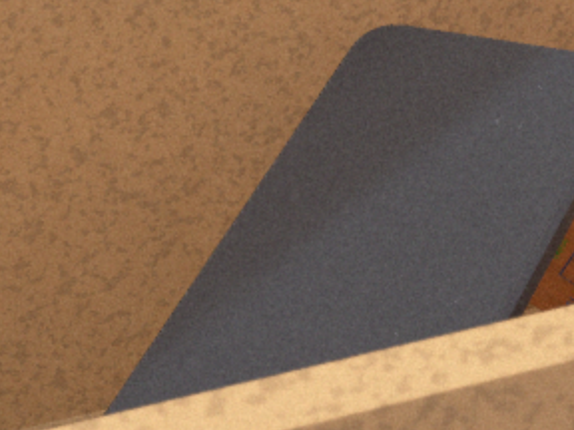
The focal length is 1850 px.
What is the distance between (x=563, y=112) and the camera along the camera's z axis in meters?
0.440

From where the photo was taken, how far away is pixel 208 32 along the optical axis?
49.8 cm

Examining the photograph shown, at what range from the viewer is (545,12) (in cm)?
53.3

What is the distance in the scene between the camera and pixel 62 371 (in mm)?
547

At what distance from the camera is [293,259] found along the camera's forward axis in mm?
432

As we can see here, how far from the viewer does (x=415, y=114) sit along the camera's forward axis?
17.84 inches

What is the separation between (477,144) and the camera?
44.0 cm

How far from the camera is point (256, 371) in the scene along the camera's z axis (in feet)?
1.351

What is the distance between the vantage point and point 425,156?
0.442 metres
